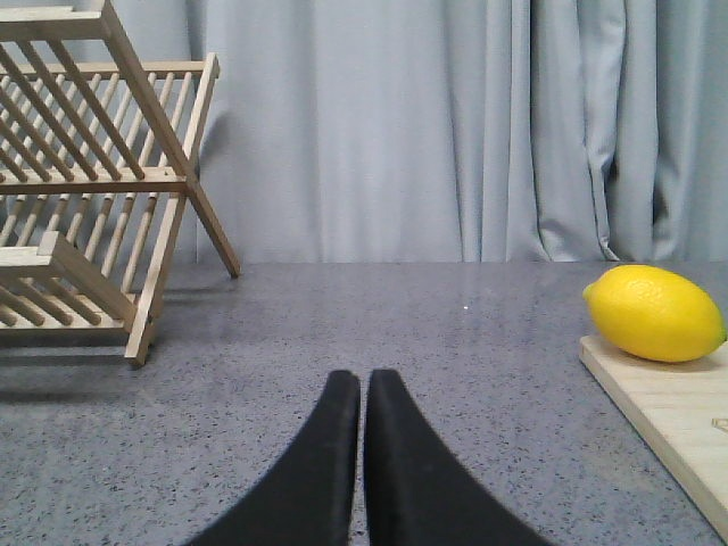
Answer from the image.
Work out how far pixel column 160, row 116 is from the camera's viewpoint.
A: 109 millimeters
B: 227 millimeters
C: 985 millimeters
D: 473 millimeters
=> D
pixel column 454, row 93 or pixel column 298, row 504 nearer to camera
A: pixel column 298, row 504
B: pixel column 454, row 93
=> A
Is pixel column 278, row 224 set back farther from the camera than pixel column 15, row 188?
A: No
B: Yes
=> B
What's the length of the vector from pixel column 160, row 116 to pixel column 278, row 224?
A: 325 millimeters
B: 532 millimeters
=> A
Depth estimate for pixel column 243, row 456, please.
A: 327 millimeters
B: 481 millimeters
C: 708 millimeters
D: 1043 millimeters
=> A
